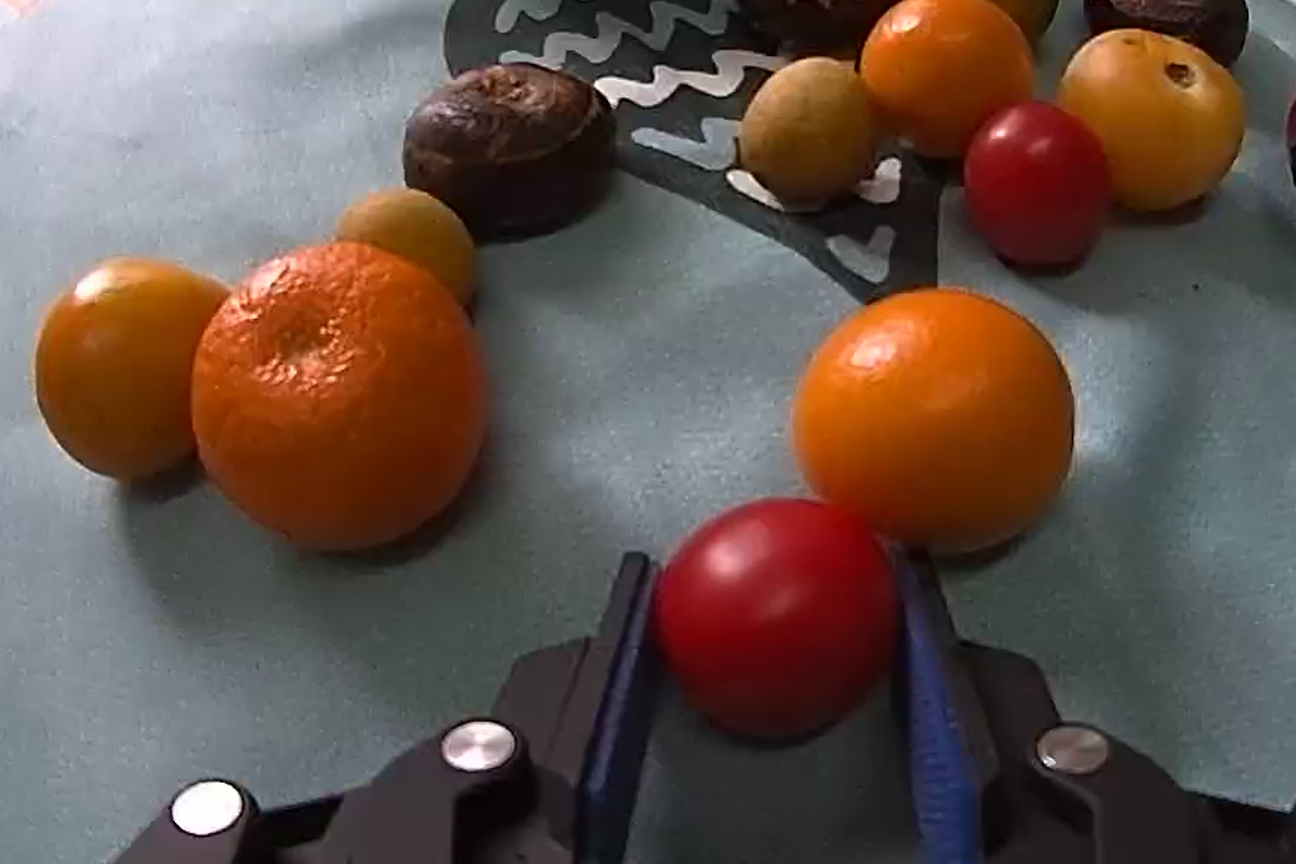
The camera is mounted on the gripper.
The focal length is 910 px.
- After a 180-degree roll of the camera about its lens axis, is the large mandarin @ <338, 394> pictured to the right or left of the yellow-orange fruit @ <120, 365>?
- left
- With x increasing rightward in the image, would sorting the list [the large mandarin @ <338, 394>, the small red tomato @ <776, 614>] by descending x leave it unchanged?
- no
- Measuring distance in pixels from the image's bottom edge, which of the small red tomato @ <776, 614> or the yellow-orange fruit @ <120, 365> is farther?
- the yellow-orange fruit
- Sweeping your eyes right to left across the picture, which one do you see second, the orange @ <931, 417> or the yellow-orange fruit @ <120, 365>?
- the yellow-orange fruit
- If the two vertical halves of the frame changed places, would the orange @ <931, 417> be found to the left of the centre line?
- yes
